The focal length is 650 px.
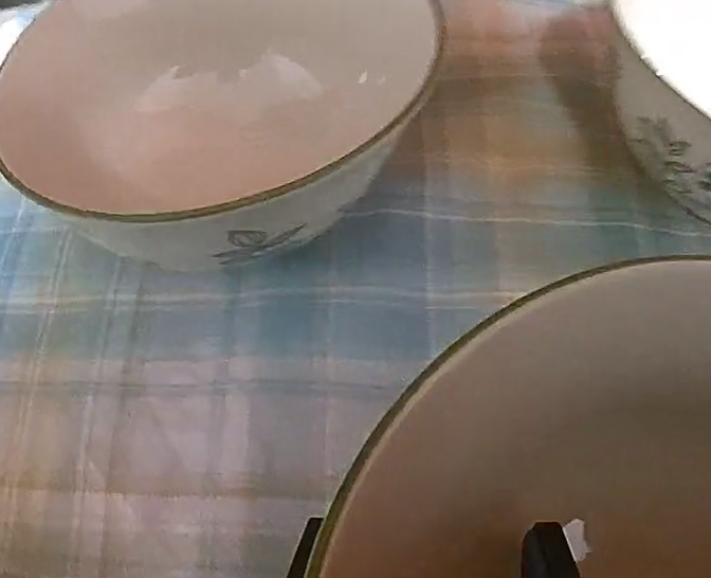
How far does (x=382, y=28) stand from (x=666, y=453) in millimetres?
137

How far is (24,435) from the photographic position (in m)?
0.177

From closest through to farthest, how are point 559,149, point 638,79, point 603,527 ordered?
point 603,527 → point 638,79 → point 559,149

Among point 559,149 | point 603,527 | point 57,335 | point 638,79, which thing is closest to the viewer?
point 603,527

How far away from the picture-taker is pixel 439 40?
0.158m

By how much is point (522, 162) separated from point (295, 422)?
12.3 cm

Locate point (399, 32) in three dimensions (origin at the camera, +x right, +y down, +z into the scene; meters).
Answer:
(0.011, -0.072, 0.172)

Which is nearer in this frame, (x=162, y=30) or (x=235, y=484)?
(x=235, y=484)

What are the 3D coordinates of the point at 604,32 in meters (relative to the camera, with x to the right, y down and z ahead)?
(0.109, -0.120, 0.266)

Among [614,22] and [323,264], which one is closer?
[614,22]

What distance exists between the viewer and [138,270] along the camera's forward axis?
206mm

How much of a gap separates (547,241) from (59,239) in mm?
168

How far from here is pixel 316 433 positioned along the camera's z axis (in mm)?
177

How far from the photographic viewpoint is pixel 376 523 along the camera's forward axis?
0.083m

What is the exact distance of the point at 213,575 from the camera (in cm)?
15.6

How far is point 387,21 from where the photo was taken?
0.177m

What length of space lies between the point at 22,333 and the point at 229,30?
11.8 centimetres

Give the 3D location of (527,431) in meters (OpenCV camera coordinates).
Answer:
(0.027, 0.022, 0.098)

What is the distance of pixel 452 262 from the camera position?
0.672ft

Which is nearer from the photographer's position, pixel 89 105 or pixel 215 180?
pixel 89 105

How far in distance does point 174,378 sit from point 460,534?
0.375 feet

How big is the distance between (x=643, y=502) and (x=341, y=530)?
61 millimetres

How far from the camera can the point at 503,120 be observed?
0.238 metres
